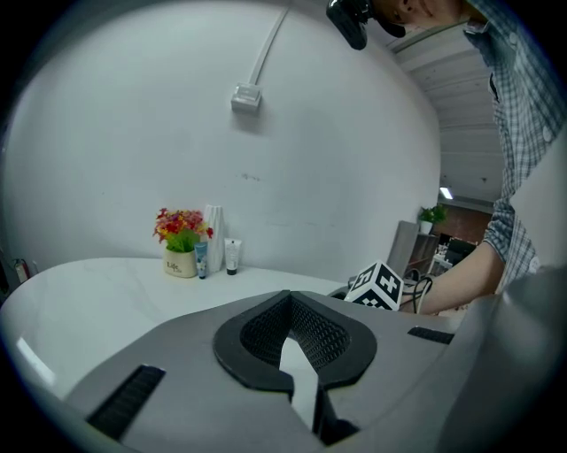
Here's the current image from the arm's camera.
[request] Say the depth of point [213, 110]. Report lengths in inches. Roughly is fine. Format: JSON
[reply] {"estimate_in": 13}
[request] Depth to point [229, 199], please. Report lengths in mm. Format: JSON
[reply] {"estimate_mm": 413}
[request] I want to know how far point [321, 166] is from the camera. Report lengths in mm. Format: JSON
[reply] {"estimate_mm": 485}
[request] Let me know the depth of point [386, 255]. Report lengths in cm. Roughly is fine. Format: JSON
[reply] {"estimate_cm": 79}
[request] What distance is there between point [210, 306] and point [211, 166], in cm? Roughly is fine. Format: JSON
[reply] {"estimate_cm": 40}
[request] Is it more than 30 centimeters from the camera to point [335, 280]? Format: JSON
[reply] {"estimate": true}
